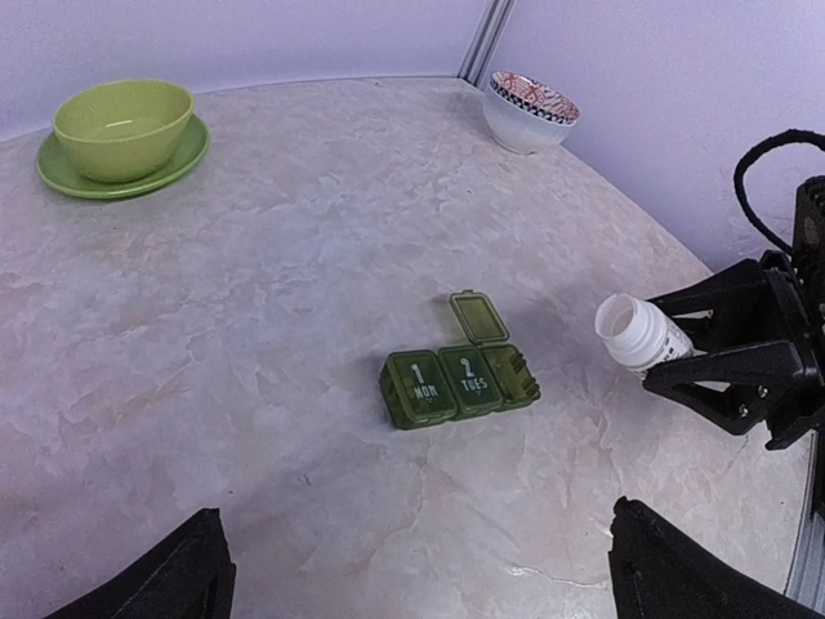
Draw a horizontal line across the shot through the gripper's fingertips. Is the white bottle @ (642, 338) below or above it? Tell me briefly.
The white bottle @ (642, 338) appears above the gripper's fingertips in the shot.
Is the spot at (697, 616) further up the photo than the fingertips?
No.
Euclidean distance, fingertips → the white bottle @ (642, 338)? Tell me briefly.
The white bottle @ (642, 338) is 14.5 cm away.
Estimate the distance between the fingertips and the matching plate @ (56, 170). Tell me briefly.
I'd put it at 36.1 cm.
